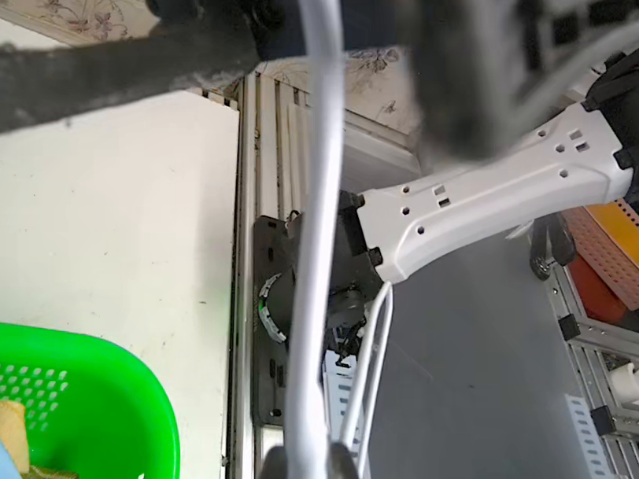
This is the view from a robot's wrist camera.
the point at (x=72, y=366) z distance from camera ... 12.9 in
farther object (the point at (x=629, y=305) | the point at (x=395, y=385)) ... the point at (x=629, y=305)
the point at (x=544, y=451) camera depth ... 25.9 in
